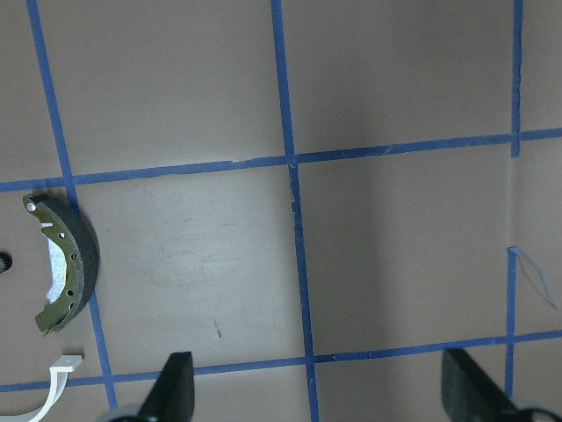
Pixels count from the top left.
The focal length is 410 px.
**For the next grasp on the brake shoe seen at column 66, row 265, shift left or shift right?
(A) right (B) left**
(B) left

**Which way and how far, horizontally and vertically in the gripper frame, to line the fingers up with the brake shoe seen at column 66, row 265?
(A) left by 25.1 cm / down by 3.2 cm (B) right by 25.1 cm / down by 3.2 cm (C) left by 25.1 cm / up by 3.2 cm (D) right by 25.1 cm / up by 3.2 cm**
(A) left by 25.1 cm / down by 3.2 cm

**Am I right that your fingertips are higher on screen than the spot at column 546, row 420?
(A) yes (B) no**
(A) yes

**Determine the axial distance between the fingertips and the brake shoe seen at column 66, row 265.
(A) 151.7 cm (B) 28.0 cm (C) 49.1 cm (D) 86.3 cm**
(B) 28.0 cm

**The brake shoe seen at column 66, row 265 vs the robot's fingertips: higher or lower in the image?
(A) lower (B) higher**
(B) higher

